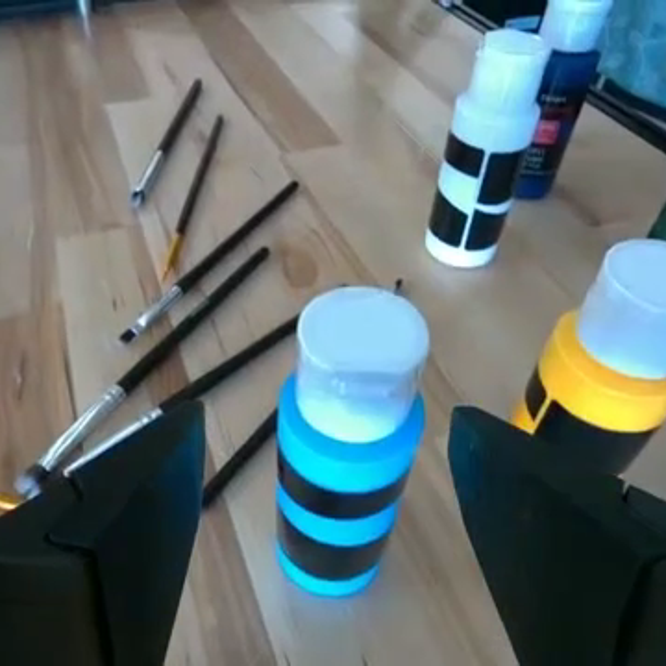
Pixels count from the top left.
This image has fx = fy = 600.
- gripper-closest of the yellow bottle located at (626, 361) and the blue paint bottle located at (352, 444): blue paint bottle
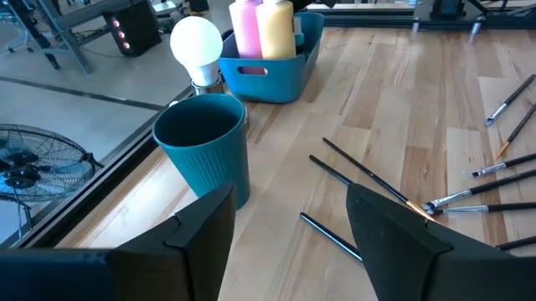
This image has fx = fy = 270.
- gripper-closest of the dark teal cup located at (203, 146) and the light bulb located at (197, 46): dark teal cup
